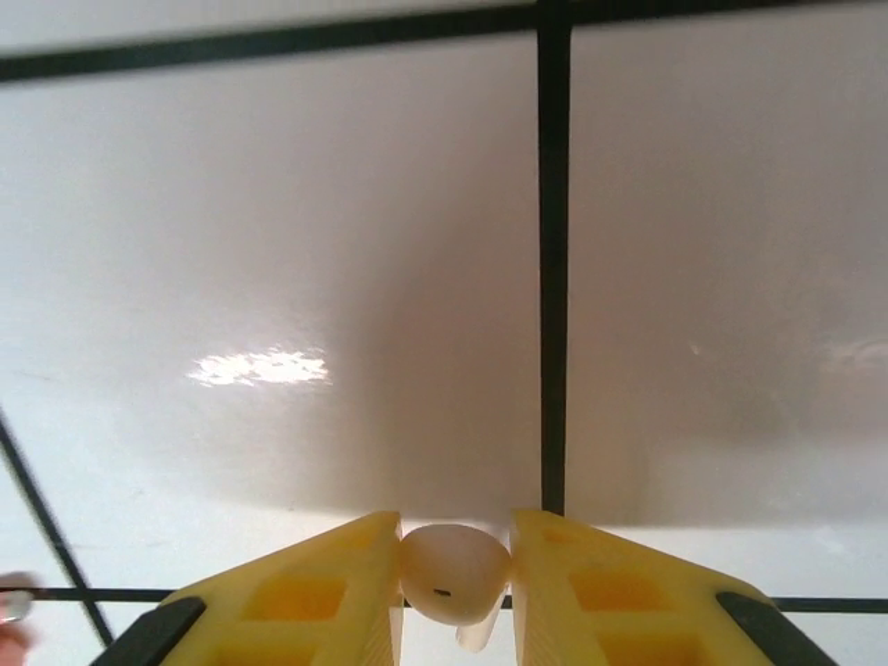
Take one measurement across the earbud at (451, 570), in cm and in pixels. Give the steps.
True size ≈ 1.7 cm
Edge pixels: (434, 621), (467, 526)
Apparent size = √((467 - 434)² + (621 - 526)²) = 101 px
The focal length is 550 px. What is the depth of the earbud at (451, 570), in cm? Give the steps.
Distance = focal length × true size / apparent size = 550 × 1.7 / 101 = 9.3 cm
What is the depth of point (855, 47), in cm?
6.3
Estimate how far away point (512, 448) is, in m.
0.092
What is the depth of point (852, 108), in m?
0.066
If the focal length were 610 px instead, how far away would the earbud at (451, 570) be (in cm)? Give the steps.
Distance = focal length × true size / apparent size = 610 × 1.7 / 101 = 10.3 cm
